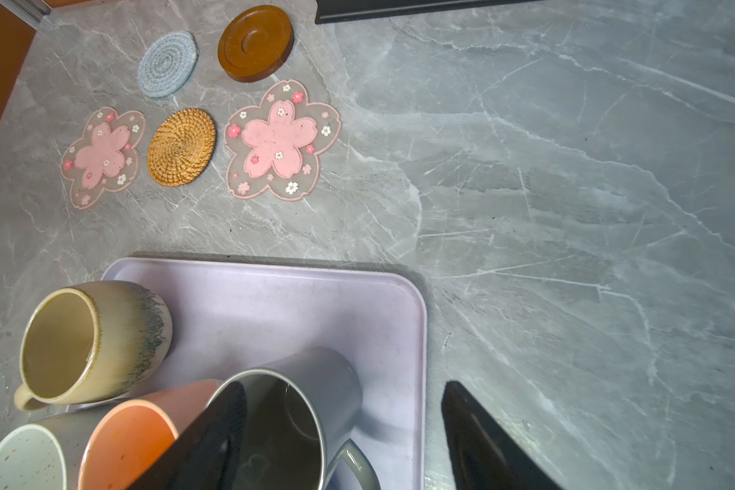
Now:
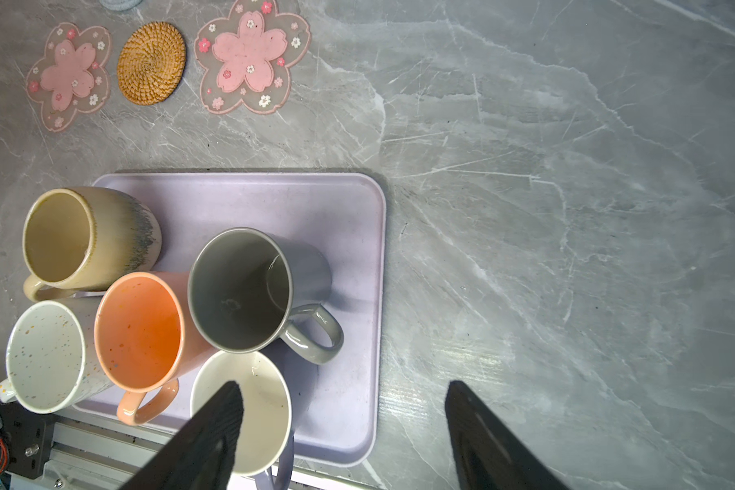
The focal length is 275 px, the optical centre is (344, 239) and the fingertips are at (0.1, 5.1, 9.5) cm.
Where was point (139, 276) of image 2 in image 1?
[138, 404]
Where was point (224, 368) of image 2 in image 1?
out of view
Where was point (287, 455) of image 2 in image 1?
out of view
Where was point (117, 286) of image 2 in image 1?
[112, 416]
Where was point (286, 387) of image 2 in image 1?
out of view
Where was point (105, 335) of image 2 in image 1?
[92, 476]
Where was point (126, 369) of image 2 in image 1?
out of view
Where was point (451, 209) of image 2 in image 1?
[504, 319]
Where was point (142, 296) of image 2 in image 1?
[139, 427]
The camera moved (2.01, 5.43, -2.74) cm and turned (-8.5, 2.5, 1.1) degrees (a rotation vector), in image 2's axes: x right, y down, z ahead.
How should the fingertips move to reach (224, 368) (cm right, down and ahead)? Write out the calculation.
Match in image 1: out of view, so can't triangulate
Depth ≈ 24.1 cm
Right of the camera ≈ -10.5 cm
Down from the camera ≈ 10.5 cm
From the fingertips = (right, down, depth) - fingertips = (-10.5, 10.5, 24.1) - (0.1, 5.1, 9.5) = (-10.6, 5.4, 14.6) cm
If I closed now, would that point be between the fingertips? no
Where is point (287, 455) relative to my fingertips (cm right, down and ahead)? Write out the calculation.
Match in image 1: out of view, so can't triangulate
Depth ≈ 24.6 cm
Right of the camera ≈ -5.1 cm
Down from the camera ≈ 18.0 cm
From the fingertips = (right, down, depth) - fingertips = (-5.1, 18.0, 24.6) - (0.1, 5.1, 9.5) = (-5.2, 12.9, 15.1) cm
If I closed now, would that point be between the fingertips? no
